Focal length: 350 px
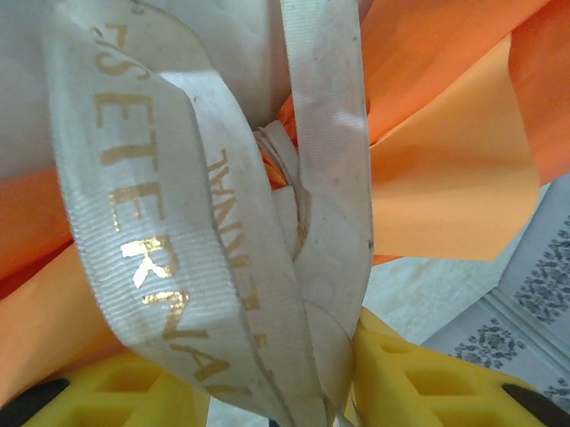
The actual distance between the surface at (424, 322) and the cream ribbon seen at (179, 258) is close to 23 inches.
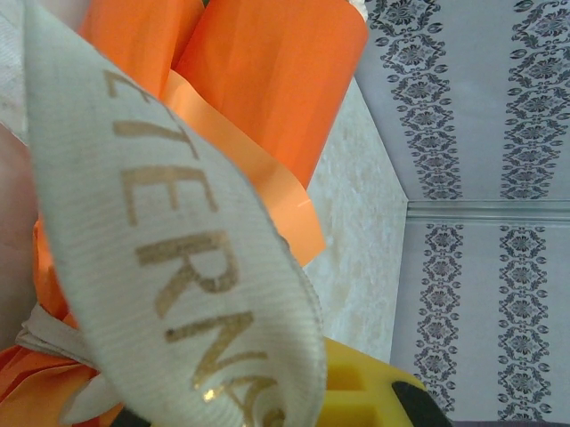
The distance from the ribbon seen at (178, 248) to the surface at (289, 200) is 4 inches.
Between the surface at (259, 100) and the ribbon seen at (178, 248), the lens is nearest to the ribbon seen at (178, 248).
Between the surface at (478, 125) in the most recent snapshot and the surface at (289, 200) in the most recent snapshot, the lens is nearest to the surface at (289, 200) in the most recent snapshot.
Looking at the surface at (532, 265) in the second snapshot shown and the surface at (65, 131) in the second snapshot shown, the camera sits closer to the surface at (65, 131) in the second snapshot shown.
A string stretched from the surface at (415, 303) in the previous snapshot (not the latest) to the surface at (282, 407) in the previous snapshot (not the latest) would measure 17 inches.
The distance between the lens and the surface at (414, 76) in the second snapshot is 17 inches.
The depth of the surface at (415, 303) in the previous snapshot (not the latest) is 18 inches.
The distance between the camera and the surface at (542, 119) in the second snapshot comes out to 18 inches.
